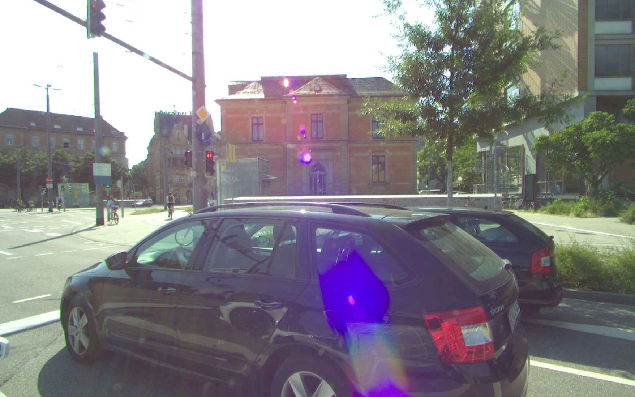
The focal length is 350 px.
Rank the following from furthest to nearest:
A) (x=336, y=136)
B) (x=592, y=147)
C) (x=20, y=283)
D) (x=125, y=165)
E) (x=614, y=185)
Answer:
1. (x=125, y=165)
2. (x=336, y=136)
3. (x=614, y=185)
4. (x=592, y=147)
5. (x=20, y=283)

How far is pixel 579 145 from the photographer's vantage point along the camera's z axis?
21.4 m

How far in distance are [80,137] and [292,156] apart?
222ft

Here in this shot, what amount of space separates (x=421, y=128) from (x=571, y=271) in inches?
156

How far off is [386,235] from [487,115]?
18.4ft

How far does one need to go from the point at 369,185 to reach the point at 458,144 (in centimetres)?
2809

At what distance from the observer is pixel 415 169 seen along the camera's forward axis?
35557mm

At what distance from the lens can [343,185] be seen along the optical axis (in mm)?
35309

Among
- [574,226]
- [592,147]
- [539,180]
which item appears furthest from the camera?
[539,180]

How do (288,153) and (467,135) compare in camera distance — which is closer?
(467,135)

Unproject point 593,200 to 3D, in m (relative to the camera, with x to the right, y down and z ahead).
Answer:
(17.43, 0.13, 22.10)

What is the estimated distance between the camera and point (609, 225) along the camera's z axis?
15731 mm

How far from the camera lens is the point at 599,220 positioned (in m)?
18.2

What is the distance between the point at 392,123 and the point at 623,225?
13911 millimetres

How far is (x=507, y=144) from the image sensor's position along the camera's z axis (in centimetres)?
3128

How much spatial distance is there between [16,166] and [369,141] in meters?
66.0

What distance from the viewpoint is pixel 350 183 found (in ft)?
118

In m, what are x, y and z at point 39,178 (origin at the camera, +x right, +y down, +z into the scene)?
(-54.25, -3.70, 70.37)

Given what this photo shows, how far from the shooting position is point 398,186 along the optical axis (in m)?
35.8

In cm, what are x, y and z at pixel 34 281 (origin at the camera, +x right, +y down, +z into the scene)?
(-554, 157, 703)

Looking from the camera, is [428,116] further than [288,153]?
No

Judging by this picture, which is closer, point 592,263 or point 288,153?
point 592,263

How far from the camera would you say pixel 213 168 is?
11.9 metres
